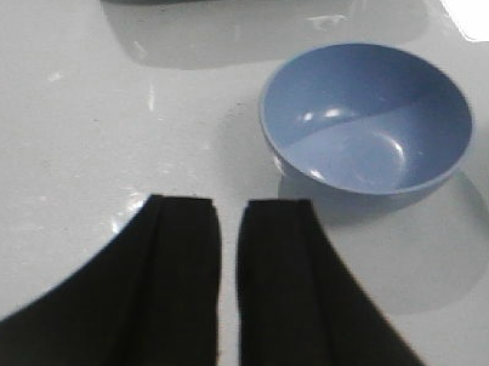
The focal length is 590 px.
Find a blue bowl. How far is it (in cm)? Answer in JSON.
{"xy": [363, 116], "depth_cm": 43.8}
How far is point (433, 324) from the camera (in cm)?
33.9
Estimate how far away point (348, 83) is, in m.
0.435
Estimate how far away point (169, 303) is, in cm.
8.2
